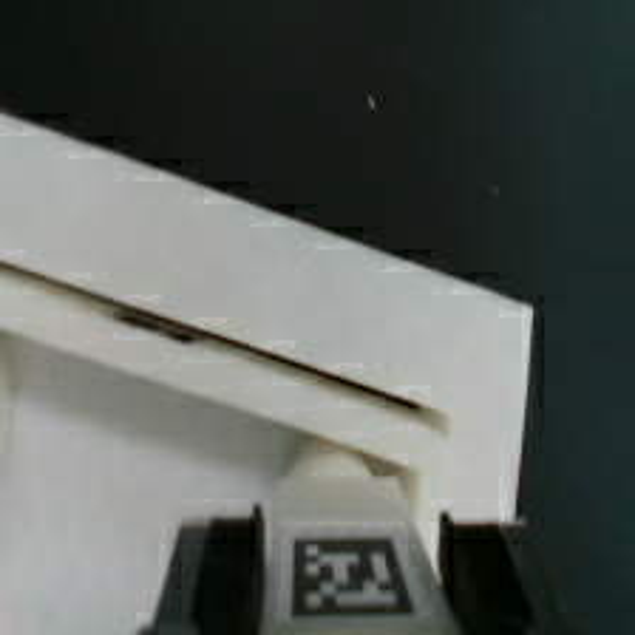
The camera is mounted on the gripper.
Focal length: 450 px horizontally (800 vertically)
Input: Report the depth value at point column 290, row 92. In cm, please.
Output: Somewhere near 14.0 cm.
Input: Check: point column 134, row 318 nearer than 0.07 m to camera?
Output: no
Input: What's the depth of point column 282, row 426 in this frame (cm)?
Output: Depth: 13.5 cm.
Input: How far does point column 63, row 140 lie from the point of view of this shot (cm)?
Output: The camera is 10.8 cm from point column 63, row 140.
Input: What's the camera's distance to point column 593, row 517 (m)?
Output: Depth: 0.149 m.
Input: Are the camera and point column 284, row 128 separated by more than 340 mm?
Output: no
